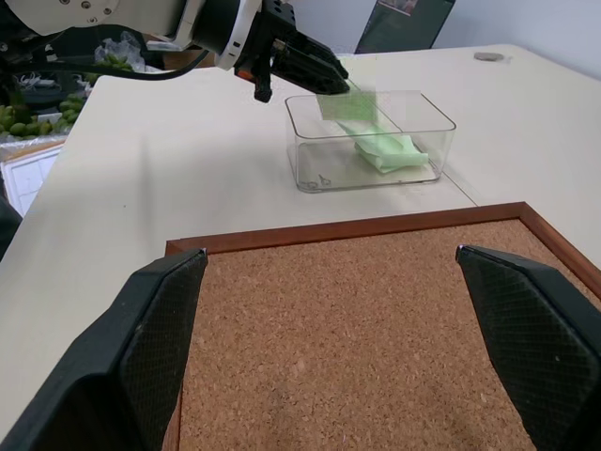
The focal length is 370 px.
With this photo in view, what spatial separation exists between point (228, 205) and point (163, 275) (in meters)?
0.27

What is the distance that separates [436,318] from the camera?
0.22m

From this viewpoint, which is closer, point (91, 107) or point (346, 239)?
point (346, 239)

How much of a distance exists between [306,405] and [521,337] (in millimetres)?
133

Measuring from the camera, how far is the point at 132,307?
66 mm

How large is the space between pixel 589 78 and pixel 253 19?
63.4 cm

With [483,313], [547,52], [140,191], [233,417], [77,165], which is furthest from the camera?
[547,52]

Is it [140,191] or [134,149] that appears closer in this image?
[140,191]

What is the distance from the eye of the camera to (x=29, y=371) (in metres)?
0.22

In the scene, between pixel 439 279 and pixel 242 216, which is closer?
pixel 439 279

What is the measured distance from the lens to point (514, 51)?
2.424 ft

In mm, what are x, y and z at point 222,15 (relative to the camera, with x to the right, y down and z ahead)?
(-51, -150, 259)

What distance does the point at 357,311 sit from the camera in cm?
22.5

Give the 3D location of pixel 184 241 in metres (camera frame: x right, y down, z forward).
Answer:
(-0.085, 0.011, 0.285)

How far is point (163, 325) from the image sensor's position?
0.229ft

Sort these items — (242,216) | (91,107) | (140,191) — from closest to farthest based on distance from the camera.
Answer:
1. (242,216)
2. (140,191)
3. (91,107)

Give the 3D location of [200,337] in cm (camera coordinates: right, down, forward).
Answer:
(-5.4, 6.4, 21.1)

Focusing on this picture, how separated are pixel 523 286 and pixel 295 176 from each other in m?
0.30

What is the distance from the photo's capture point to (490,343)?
8.7 centimetres

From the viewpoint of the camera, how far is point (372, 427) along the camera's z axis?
0.17m

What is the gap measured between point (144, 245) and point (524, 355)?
11.03 inches

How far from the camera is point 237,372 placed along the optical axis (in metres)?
0.20

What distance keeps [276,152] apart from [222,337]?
0.825 feet
